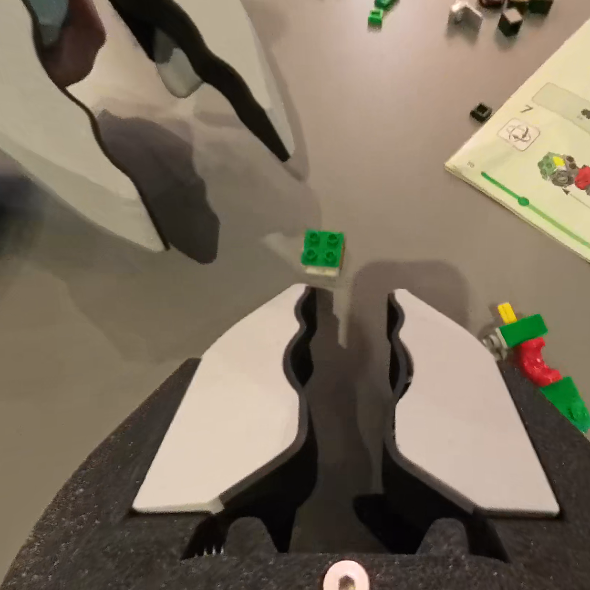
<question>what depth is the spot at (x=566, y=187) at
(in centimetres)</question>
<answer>16.5cm</answer>
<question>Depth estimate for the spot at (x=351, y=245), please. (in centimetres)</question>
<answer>17.2cm</answer>
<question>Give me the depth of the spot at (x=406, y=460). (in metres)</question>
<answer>0.066m</answer>
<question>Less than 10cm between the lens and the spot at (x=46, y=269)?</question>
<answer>No</answer>
